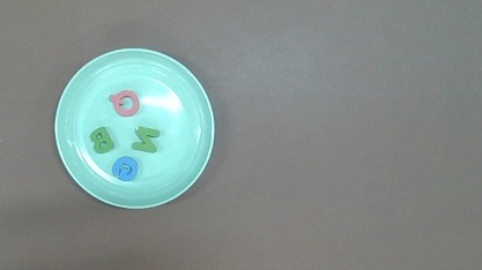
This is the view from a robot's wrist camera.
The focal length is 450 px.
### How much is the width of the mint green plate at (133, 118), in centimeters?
19.8

